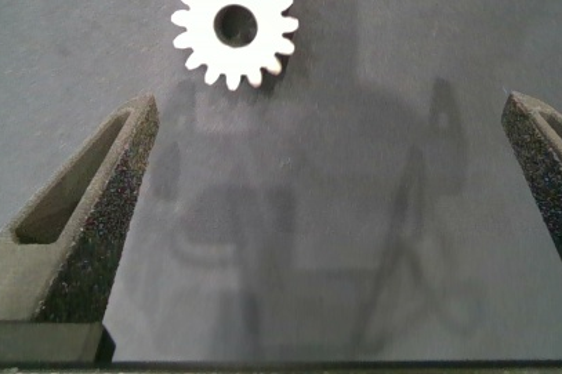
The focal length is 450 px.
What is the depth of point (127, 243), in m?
0.196
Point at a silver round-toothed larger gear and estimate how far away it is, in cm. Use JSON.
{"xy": [235, 39], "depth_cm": 16.5}
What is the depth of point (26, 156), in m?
0.184
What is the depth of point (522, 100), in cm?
12.0
